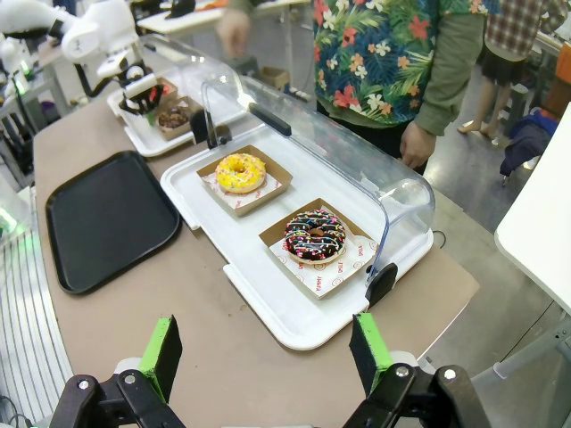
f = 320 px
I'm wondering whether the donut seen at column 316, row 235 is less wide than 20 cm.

yep

